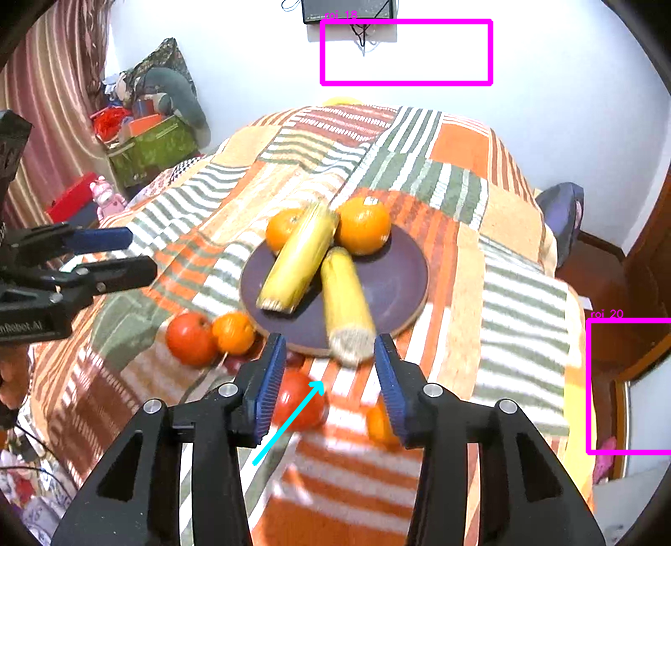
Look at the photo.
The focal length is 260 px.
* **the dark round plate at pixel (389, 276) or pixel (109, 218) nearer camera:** dark round plate at pixel (389, 276)
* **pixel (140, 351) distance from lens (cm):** 21.5
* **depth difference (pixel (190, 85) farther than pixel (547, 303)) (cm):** 81.5
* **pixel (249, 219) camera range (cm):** 35.6
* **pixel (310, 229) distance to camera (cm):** 23.1
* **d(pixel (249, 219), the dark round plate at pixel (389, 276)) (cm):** 21.8
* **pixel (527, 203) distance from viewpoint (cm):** 34.7
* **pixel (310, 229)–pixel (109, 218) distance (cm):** 40.0
